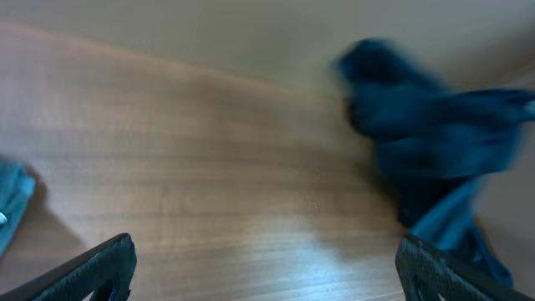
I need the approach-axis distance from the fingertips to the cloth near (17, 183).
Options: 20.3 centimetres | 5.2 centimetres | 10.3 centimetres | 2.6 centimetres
20.3 centimetres
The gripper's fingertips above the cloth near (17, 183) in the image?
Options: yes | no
no
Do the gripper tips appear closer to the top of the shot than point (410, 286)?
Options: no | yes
yes
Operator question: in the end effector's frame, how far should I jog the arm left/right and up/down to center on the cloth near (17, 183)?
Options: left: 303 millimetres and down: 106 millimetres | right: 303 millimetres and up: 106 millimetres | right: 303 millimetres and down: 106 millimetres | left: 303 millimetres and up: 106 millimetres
left: 303 millimetres and down: 106 millimetres
